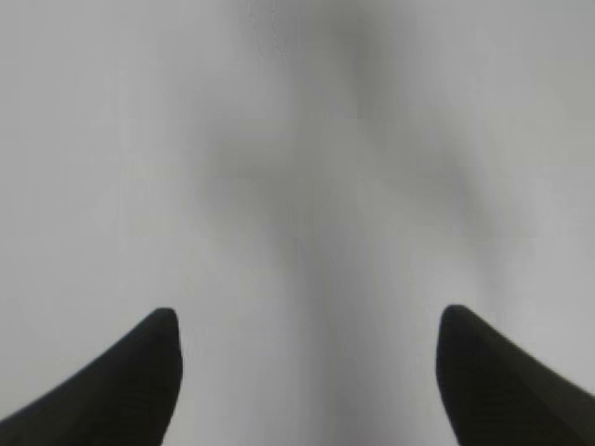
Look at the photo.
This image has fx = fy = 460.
Ranking the spot at pixel (285, 388) and the spot at pixel (451, 85) by distance from the camera, which comes out farther?
Comparing the spot at pixel (285, 388) with the spot at pixel (451, 85), the object at greater depth is the spot at pixel (285, 388).

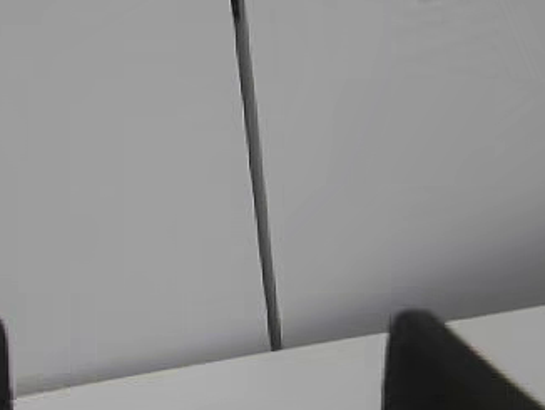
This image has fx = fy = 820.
Ranking the spot at pixel (216, 82) and the spot at pixel (522, 285) by distance from the camera, which comes out farther?
Comparing the spot at pixel (216, 82) with the spot at pixel (522, 285), the object at greater depth is the spot at pixel (522, 285).

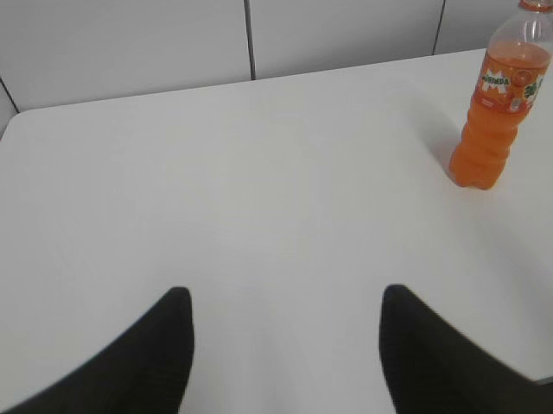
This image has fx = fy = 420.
Ranking the spot at pixel (538, 28) and the spot at pixel (128, 89) by distance from the camera, which comes out farther?
Comparing the spot at pixel (538, 28) with the spot at pixel (128, 89), the object at greater depth is the spot at pixel (128, 89).

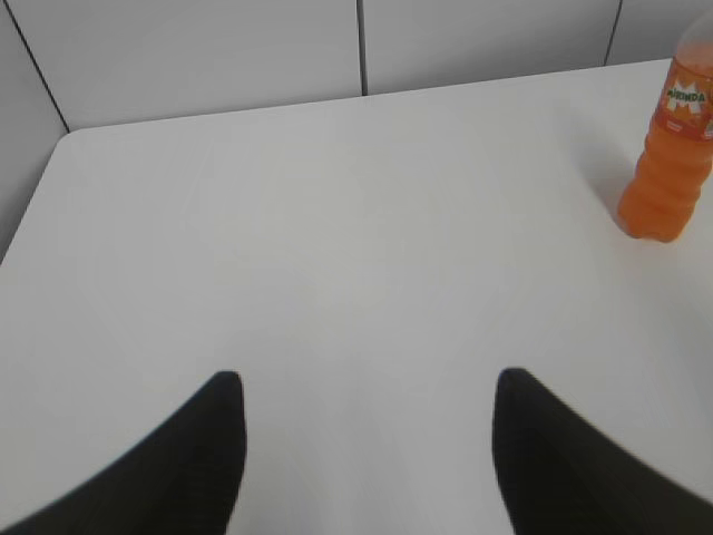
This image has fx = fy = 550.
Ranking the spot at pixel (628, 133) and the spot at pixel (491, 226) by distance from the camera, which comes out farther?
Comparing the spot at pixel (628, 133) with the spot at pixel (491, 226), the object at greater depth is the spot at pixel (628, 133).

